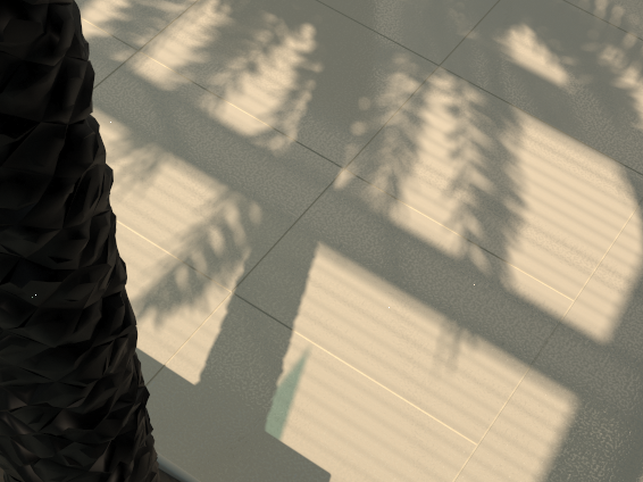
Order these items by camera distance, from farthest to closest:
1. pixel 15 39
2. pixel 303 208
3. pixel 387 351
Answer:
pixel 303 208 > pixel 387 351 > pixel 15 39

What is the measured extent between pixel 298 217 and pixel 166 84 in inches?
36.8

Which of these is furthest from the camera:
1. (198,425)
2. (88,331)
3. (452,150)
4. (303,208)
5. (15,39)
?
(452,150)

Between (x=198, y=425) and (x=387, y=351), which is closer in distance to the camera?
(x=198, y=425)

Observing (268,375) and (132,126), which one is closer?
(268,375)

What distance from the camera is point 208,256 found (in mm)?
4036

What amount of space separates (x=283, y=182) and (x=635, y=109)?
5.73ft

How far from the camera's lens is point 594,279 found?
415 centimetres

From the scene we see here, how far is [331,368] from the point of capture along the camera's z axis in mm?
3761

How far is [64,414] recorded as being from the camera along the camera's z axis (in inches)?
57.4

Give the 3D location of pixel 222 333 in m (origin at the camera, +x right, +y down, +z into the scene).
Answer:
(-0.38, 0.36, 3.81)

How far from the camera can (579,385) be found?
12.5ft

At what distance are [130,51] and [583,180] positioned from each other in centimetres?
213

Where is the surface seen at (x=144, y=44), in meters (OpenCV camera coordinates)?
(-0.81, -0.88, 4.75)

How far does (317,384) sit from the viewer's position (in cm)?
371

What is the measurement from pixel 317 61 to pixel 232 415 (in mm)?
1905

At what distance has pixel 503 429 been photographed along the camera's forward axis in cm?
367

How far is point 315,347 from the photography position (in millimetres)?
3816

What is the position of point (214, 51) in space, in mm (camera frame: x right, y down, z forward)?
(-495, -856, 4761)

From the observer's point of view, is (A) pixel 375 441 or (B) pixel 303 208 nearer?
(A) pixel 375 441

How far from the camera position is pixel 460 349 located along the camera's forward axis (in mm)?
3872

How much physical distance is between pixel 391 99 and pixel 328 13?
616 mm

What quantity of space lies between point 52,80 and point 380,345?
2907 mm
